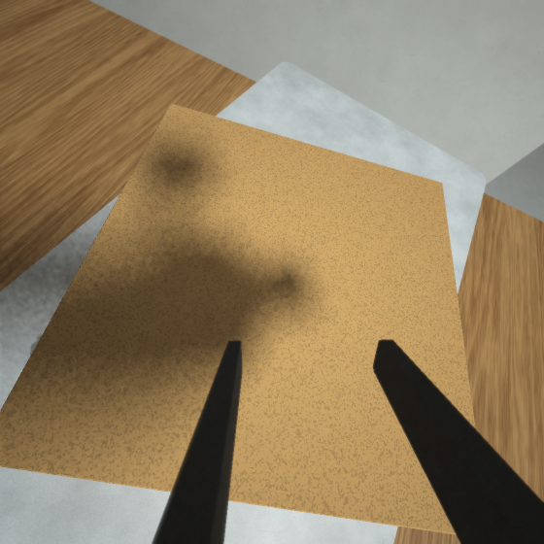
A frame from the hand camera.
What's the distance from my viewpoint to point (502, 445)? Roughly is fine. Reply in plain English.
0.22 metres from the camera.
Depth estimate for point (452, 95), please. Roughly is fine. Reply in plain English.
0.45 metres, roughly.
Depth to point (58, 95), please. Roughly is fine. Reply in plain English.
Maybe 0.27 metres.
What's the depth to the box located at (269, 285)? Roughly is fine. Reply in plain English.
I'd say 0.16 metres.
